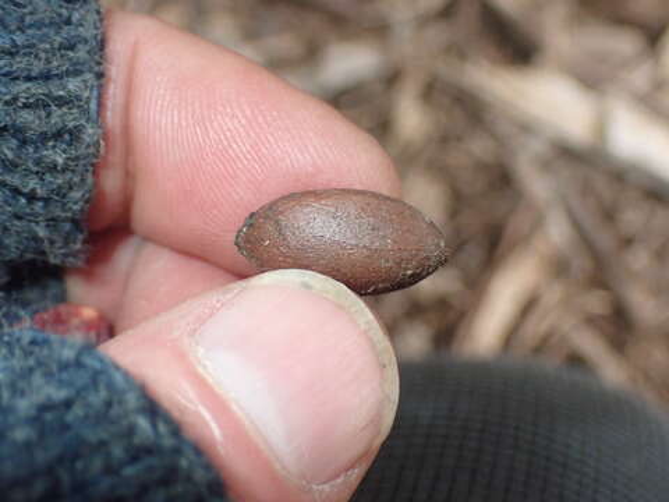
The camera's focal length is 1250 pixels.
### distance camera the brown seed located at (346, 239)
10.5 centimetres

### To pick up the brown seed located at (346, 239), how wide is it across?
0.8 centimetres

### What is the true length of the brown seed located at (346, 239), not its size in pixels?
1.7 centimetres

